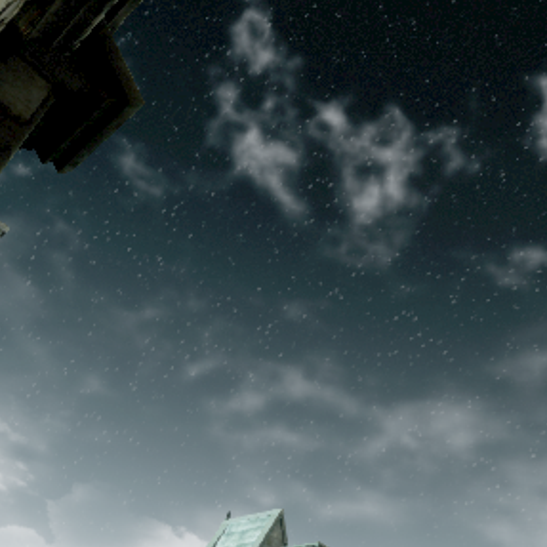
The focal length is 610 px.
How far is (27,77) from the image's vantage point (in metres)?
3.01

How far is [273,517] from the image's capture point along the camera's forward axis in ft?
124

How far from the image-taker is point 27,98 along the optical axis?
2.96m

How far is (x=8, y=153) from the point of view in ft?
9.12

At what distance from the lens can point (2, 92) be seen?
9.39 ft

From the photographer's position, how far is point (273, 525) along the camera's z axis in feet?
122

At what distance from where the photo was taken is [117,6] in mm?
3572

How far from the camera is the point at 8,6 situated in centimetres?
197
